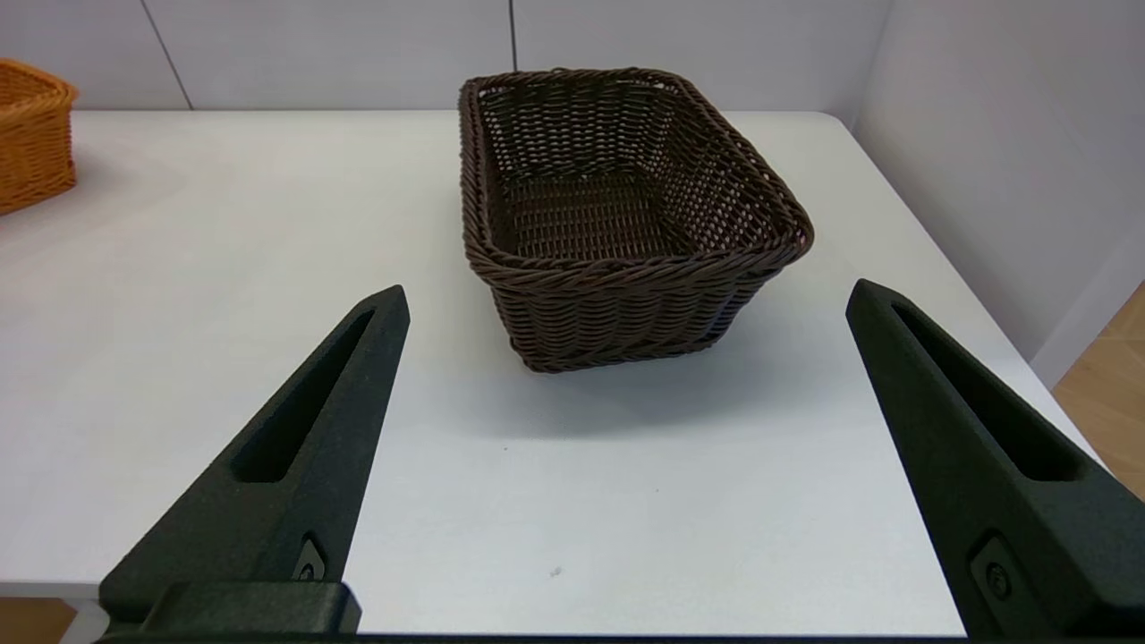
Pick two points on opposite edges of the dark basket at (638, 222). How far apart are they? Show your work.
True size ≈ 19.2 cm
Opposite edges: (464, 232), (786, 187)
Size in the image = √((786 - 464)² + (232 - 187)²) = 325 px
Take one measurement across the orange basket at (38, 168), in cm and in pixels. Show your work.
True size ≈ 12.6 cm
Opposite edges: (38, 70), (38, 201)
Size in the image = 201 - 70 = 131 px
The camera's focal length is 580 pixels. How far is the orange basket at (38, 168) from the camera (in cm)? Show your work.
Distance from the camera = focal length · true size / size in the image = 580 · 12.6 / 131 = 55.8 cm
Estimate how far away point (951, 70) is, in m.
0.492
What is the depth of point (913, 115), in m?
0.550
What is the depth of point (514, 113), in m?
0.496
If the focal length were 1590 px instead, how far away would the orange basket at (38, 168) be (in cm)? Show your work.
Distance from the camera = focal length · true size / size in the image = 1590 · 12.6 / 131 = 152.9 cm
